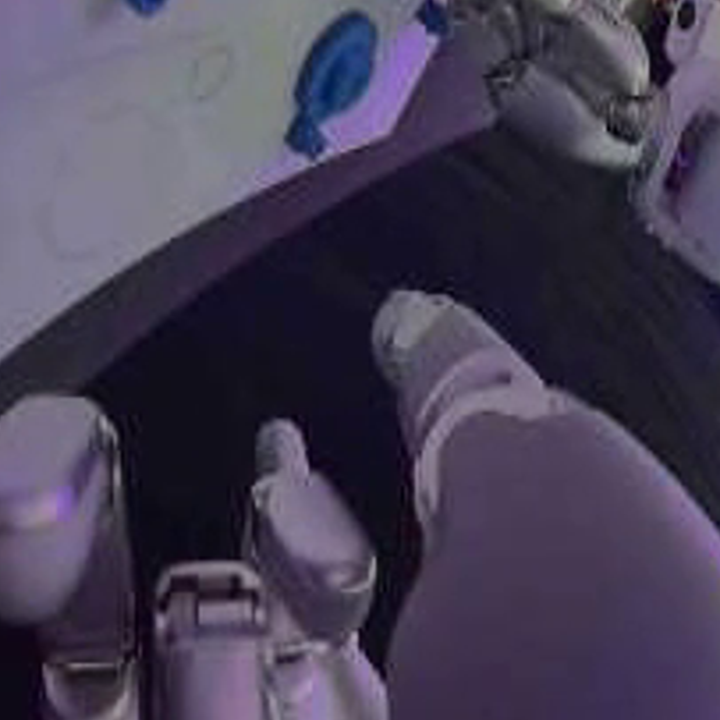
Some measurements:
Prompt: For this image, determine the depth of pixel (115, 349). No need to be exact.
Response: ~30 cm

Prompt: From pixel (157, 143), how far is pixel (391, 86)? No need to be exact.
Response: ~24 cm

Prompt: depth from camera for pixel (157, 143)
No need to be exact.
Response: ~21 cm

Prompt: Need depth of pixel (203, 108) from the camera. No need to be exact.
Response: ~23 cm

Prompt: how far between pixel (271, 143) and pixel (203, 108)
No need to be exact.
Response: ~8 cm

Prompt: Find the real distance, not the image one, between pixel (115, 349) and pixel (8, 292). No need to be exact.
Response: ~12 cm

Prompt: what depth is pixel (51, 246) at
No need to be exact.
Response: ~19 cm

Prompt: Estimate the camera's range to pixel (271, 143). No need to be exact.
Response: ~30 cm

